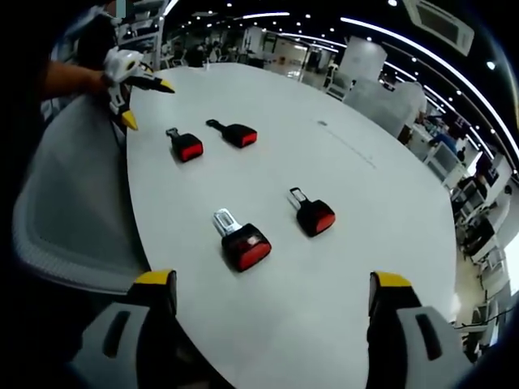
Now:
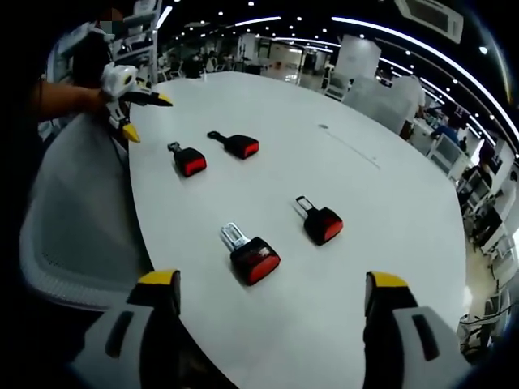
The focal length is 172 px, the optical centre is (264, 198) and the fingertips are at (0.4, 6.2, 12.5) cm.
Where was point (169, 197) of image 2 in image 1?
[165, 181]
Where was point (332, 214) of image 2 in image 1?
[325, 206]
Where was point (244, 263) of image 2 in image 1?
[235, 249]
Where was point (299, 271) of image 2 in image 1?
[290, 261]
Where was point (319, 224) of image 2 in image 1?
[311, 216]
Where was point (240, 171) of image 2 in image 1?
[236, 159]
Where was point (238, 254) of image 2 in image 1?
[230, 239]
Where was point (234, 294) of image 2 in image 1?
[224, 281]
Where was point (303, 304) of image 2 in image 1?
[293, 294]
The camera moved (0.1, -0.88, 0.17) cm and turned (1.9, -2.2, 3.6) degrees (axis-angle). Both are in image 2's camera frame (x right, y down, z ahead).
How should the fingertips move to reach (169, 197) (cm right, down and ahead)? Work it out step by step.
Same point in image 1: (165, 181)
Lens distortion: too large to triangulate
Depth: about 26.6 cm
Right of the camera: about -16.4 cm
Down from the camera: about -0.3 cm
From the fingertips = (right, down, depth) - fingertips = (-16.4, -0.3, 26.6) - (0.4, 6.2, 12.5) = (-16.8, -6.5, 14.1) cm
Would the fingertips close on that exact spot? no
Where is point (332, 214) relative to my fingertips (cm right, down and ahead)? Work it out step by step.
Same point in image 1: (325, 206)
Lens distortion: small
With the camera's turn undone = (325, 206) rotated by (-1.9, 2.2, -3.6) degrees = (333, 208)
Disparity in y = 208 - 214 = -6 px, too small to triangulate
Depth: about 24.9 cm
Right of the camera: about 10.3 cm
Down from the camera: about 2.4 cm
From the fingertips = (right, down, depth) - fingertips = (10.3, 2.4, 24.9) - (0.4, 6.2, 12.5) = (9.9, -3.8, 12.4) cm
Would the fingertips close on that exact spot? no
